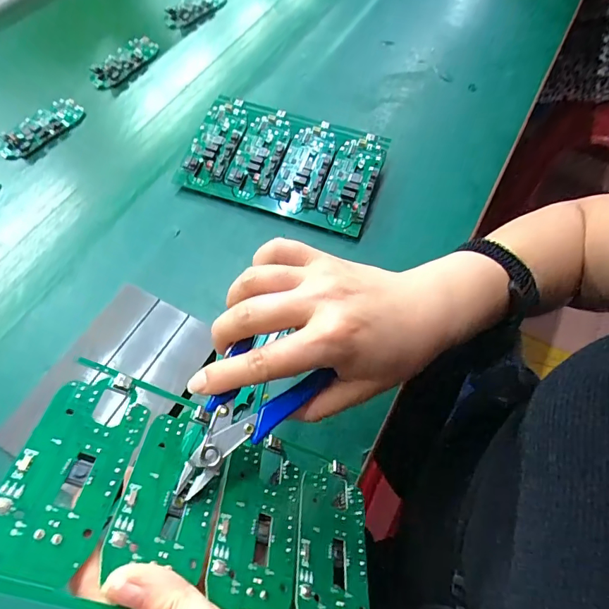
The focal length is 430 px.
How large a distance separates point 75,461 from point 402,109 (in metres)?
0.475

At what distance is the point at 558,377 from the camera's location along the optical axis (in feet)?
0.831

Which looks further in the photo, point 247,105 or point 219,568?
point 247,105

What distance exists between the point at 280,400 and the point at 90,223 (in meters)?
0.293

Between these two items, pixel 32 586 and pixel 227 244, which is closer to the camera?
pixel 32 586

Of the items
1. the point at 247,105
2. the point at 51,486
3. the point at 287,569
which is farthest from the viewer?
the point at 247,105

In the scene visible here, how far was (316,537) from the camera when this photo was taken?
0.242m

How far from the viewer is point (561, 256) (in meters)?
0.310

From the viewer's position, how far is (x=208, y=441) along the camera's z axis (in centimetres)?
22.5

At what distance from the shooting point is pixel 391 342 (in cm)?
22.3

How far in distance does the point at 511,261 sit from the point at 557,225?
72 millimetres

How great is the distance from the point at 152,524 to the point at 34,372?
202mm

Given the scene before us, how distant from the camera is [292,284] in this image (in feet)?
0.752

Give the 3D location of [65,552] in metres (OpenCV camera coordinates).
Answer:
(-0.097, 0.101, 0.175)

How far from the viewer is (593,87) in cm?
85.8

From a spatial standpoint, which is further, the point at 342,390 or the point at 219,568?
the point at 342,390

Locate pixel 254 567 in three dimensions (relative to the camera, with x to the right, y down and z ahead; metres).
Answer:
(-0.025, 0.130, 0.212)

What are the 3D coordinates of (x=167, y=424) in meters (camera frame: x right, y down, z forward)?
(-0.076, 0.066, 0.237)

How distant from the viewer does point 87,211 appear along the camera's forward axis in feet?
1.387

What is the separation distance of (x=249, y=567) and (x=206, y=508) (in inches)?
1.37

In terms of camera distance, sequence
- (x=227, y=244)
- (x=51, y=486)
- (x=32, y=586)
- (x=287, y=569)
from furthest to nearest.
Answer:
(x=227, y=244) → (x=287, y=569) → (x=51, y=486) → (x=32, y=586)

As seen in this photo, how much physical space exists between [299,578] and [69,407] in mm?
145

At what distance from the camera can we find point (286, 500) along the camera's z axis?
247 millimetres
